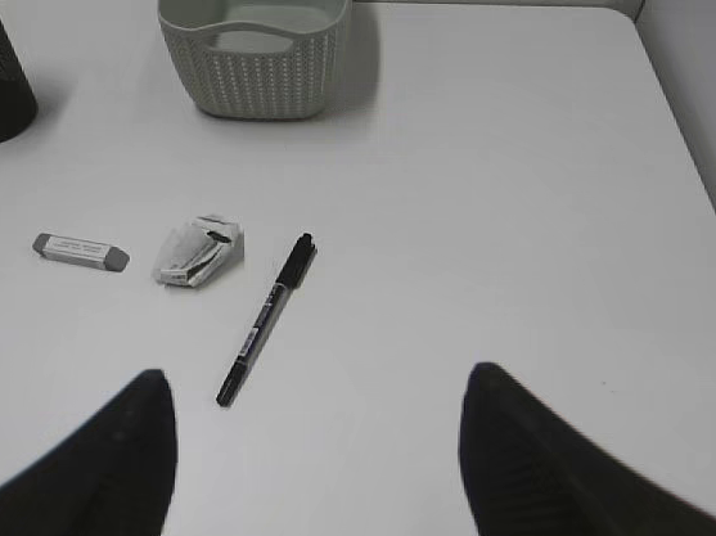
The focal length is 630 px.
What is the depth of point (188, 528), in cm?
34.4
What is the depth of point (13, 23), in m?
0.62
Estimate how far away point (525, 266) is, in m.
0.45
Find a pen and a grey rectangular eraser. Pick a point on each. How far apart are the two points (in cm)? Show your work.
Pen: at (289, 279), depth ≈ 43.1 cm
Grey rectangular eraser: at (63, 250), depth ≈ 44.4 cm
Difference in the image plane ≈ 16.0 cm
Depth difference = 44.4 - 43.1 = 1.3 cm
Total distance = √(difference in the image plane² + depth difference²) = √(16.0² + 1.3²) = 16.1 cm
